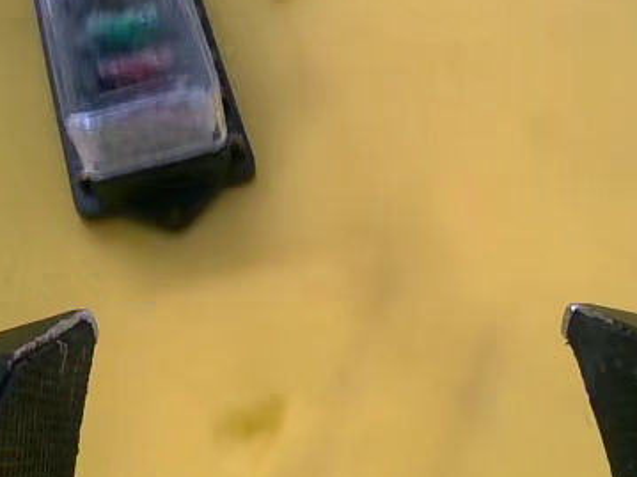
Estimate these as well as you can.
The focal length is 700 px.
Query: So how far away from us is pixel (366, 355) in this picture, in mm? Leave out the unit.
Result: 176
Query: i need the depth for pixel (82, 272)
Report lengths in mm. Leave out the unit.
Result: 184
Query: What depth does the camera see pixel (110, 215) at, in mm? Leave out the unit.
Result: 192
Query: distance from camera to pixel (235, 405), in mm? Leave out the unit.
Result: 169
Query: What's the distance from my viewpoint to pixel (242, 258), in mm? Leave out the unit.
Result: 189
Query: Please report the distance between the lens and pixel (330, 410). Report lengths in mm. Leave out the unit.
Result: 170
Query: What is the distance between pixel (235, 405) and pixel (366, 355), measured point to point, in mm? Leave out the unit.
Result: 35
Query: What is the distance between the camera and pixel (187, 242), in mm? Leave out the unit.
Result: 191
